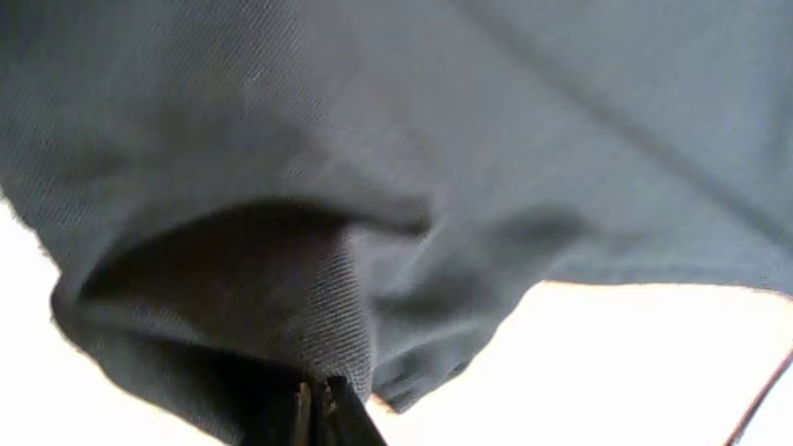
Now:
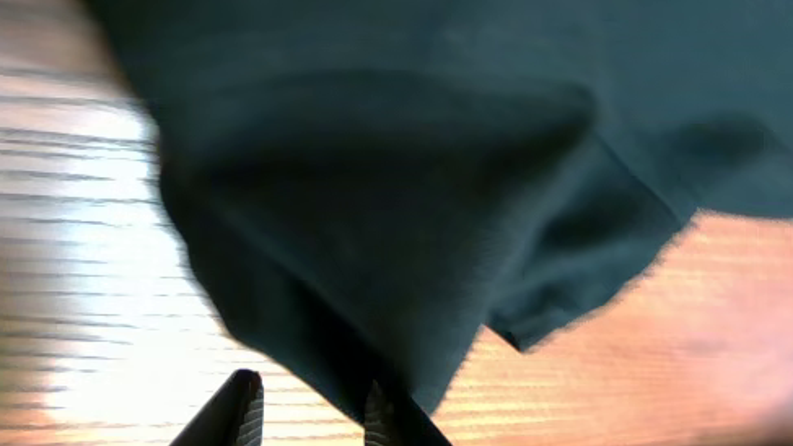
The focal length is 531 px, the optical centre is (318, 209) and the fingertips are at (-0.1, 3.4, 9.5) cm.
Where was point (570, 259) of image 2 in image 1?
[425, 334]
